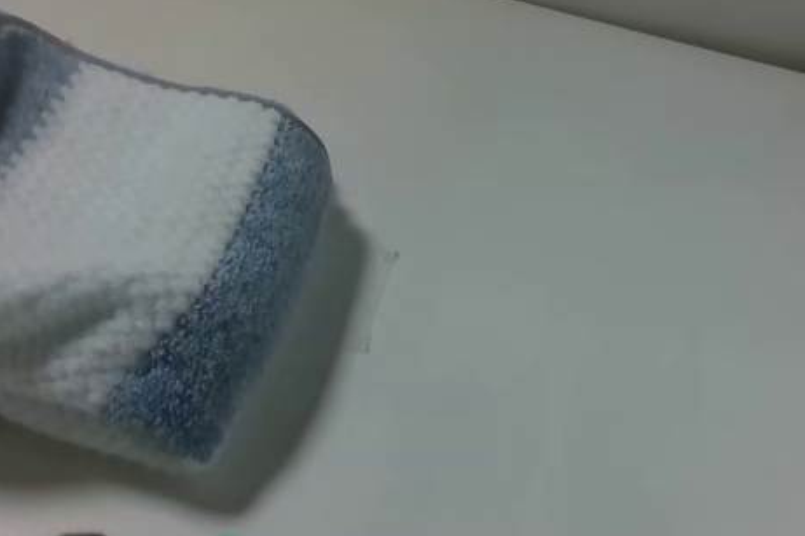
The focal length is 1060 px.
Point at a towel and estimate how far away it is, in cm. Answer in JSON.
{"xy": [98, 294], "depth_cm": 38.3}
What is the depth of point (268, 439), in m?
0.438
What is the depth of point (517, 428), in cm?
45.9
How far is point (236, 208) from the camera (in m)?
0.433
